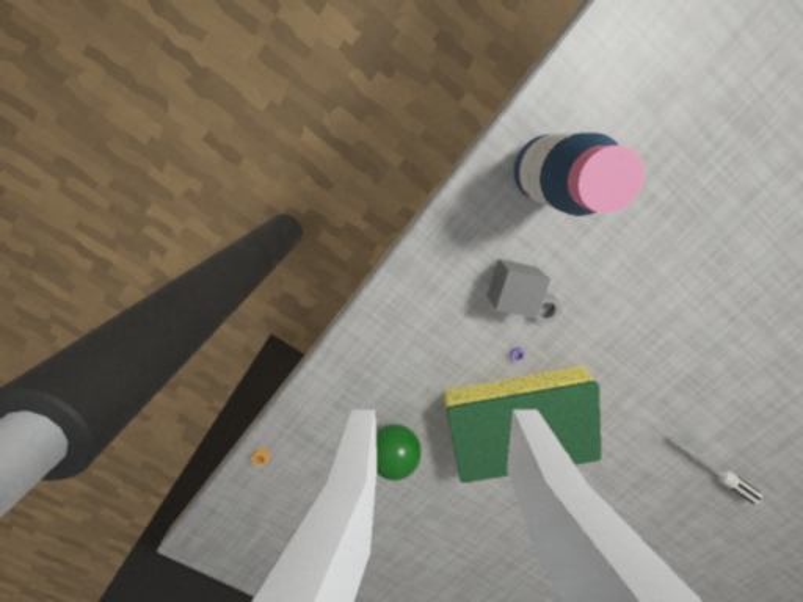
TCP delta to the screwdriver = right 0.273 metres, down 0.197 metres, forward 0.206 metres
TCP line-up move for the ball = left 0.013 metres, down 0.144 metres
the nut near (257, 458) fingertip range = 0.303 metres
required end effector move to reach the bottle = right 0.072 metres, up 0.059 metres, forward 0.115 metres
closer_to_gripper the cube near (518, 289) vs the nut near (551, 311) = the cube
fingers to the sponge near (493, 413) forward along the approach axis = 0.181 metres
